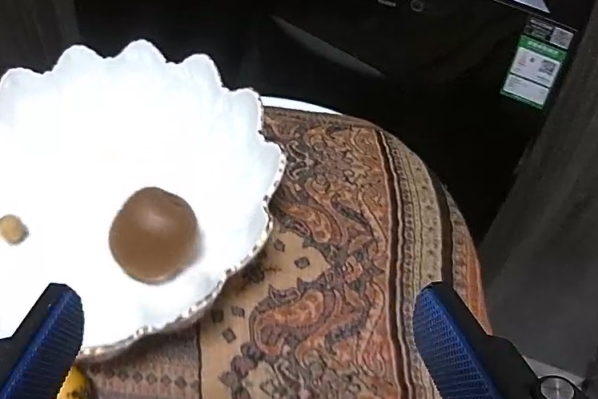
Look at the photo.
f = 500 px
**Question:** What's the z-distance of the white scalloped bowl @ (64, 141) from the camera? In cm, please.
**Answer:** 41.7 cm

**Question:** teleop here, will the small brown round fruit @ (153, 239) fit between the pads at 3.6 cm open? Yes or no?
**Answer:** no

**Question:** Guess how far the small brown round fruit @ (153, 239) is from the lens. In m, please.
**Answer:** 0.320 m

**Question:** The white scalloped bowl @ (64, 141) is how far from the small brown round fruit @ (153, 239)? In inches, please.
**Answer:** 6.1 in

